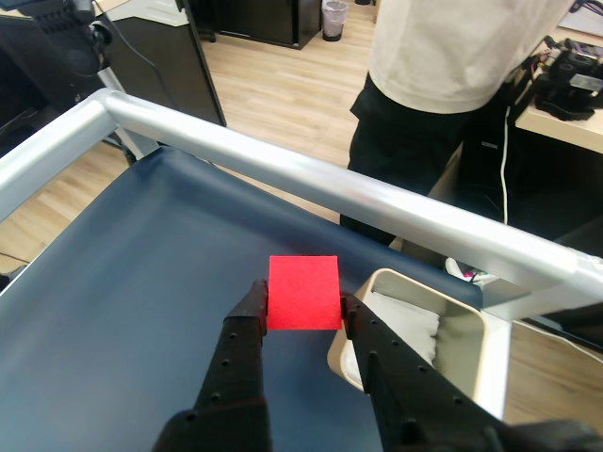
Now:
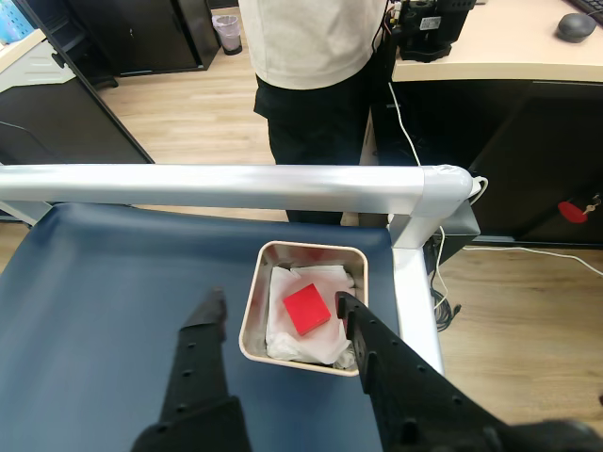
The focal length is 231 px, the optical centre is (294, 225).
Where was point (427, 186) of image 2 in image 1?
[577, 275]
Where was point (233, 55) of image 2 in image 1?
[330, 41]
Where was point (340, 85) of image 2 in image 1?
[457, 115]
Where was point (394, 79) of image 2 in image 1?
[517, 125]
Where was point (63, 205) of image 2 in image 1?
[168, 149]
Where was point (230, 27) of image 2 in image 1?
[337, 14]
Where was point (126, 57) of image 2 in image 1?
[231, 17]
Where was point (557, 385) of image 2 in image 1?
out of view
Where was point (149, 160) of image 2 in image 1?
[222, 121]
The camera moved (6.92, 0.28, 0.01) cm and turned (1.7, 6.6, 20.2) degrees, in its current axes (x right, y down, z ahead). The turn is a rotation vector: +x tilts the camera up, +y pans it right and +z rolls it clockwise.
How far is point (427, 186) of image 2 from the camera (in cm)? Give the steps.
Same point in image 1: (577, 275)
Lens distortion: too large to triangulate
Depth by eye ≈ 16.4 cm
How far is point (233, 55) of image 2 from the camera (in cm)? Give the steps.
Same point in image 1: (330, 41)
Lens distortion: small
Without the rotation = (330, 41) rotated by (-1.7, -6.6, -20.2) degrees = (240, 55)
Parallax in x = 240 − 233 = 7 px, too small to triangulate
Depth by eye ≈ 220.1 cm
